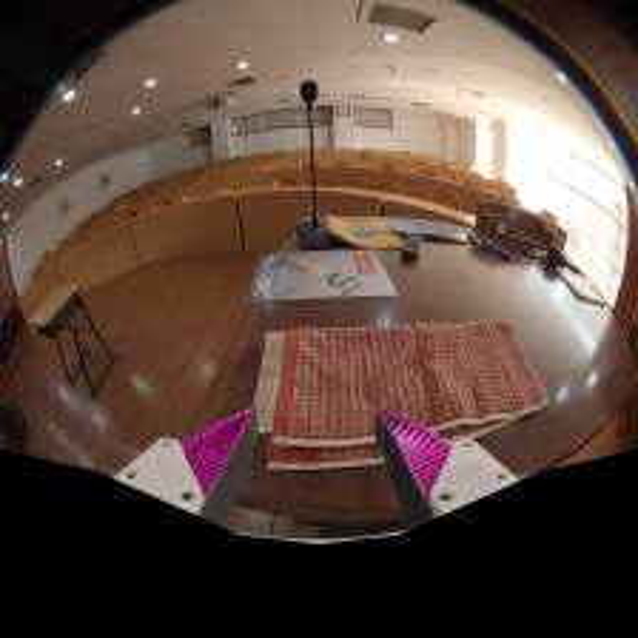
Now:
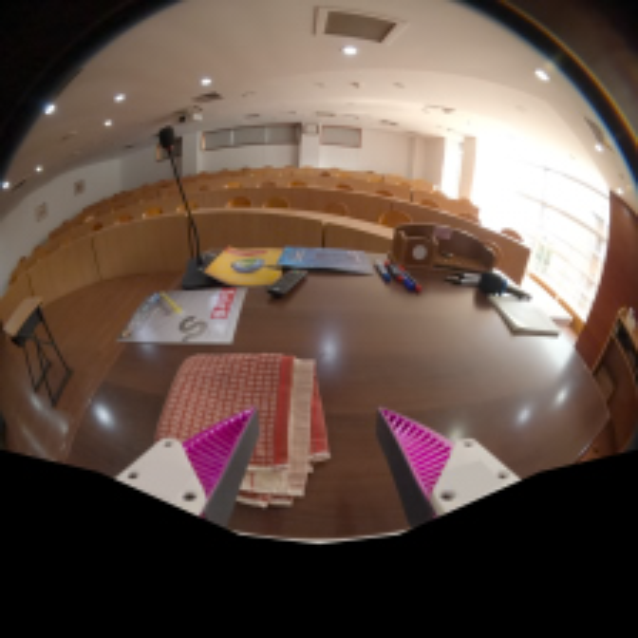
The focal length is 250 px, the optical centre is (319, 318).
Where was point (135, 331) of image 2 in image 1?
[268, 290]
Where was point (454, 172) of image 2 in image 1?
[487, 153]
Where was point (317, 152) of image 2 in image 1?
[351, 134]
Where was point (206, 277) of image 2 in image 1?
[331, 238]
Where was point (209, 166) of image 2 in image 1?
[242, 151]
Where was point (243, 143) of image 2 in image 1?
[275, 127]
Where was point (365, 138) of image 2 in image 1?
[397, 119]
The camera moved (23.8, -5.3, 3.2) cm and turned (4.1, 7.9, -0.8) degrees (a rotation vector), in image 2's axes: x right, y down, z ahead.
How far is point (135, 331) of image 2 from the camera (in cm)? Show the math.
In image 1: (268, 290)
Lens distortion: too large to triangulate
Depth ≈ 43.0 cm
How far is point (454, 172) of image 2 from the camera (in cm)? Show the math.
In image 1: (487, 153)
Lens distortion: too large to triangulate
Depth ≈ 497.5 cm
